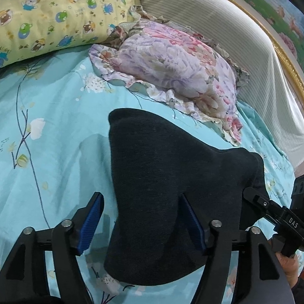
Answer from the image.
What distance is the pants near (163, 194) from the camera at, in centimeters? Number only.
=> 10
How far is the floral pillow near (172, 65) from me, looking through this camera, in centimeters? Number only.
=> 28
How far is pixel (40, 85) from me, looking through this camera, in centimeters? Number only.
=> 16
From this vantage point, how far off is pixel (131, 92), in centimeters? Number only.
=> 26
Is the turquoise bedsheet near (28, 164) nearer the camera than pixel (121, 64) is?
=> Yes
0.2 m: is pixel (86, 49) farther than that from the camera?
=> Yes
